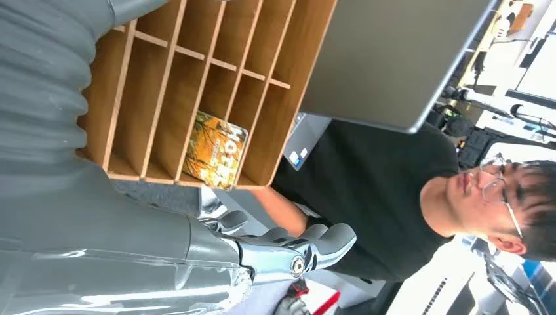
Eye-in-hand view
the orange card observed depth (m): 0.23
